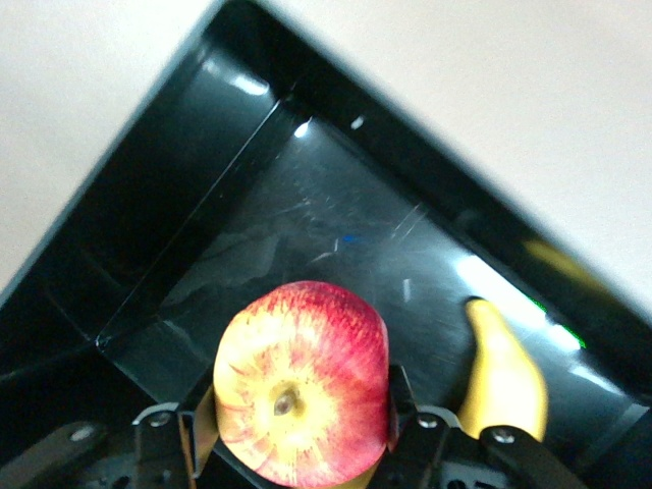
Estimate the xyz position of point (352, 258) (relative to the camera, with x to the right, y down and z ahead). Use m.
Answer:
(0.015, 0.006, 0.258)

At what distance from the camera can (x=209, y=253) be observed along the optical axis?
0.267 m

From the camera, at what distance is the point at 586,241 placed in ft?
0.807

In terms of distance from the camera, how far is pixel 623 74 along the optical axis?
238 mm

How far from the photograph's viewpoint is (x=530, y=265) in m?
0.203

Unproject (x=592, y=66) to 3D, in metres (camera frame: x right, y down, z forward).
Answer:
(0.161, -0.112, 0.240)

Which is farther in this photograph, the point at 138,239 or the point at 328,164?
the point at 328,164

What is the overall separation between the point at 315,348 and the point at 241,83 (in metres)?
0.153

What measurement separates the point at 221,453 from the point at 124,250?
6.14 inches

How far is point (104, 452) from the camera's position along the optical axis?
0.349ft

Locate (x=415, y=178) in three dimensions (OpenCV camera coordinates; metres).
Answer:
(0.047, -0.039, 0.218)

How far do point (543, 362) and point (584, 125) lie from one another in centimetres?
15.0

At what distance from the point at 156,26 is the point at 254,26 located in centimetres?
12.8

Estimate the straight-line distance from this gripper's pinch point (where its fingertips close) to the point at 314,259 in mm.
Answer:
111

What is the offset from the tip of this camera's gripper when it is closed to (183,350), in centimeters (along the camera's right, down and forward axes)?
(-9.1, 0.9, 10.9)

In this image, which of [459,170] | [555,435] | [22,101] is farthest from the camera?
[22,101]

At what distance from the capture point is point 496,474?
3.98 inches

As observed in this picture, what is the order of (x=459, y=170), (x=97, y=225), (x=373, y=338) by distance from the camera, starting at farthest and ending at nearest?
1. (x=97, y=225)
2. (x=459, y=170)
3. (x=373, y=338)

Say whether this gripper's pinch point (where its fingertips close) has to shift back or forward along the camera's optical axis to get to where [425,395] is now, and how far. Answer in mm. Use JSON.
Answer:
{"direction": "forward", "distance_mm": 94}

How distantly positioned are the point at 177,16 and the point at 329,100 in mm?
139

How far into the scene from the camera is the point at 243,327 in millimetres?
134

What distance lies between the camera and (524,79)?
0.800 ft

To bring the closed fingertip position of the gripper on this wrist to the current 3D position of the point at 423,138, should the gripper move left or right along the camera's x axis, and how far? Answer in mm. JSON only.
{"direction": "right", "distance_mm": 48}

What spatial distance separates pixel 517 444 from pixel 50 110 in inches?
13.13

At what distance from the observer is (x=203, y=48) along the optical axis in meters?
0.167

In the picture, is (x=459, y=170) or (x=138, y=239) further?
(x=138, y=239)

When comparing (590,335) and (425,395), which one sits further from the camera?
(425,395)
